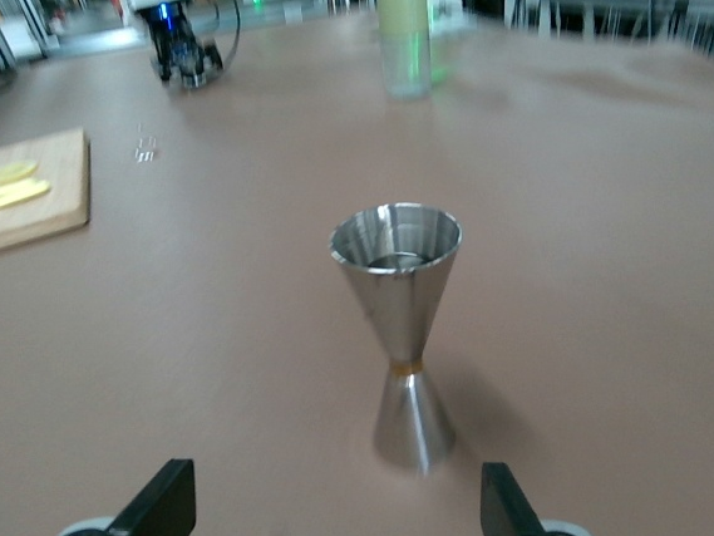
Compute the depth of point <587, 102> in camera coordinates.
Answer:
62.0 centimeters
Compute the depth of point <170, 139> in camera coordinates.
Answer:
70.4 centimeters
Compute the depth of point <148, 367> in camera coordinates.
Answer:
30.3 centimeters
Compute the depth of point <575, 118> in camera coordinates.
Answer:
57.4 centimeters
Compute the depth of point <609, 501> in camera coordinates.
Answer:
19.3 centimeters
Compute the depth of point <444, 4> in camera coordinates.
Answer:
109.2 centimeters
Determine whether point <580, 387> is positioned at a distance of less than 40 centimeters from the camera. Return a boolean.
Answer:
true
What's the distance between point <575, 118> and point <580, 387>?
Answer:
43.2 centimeters
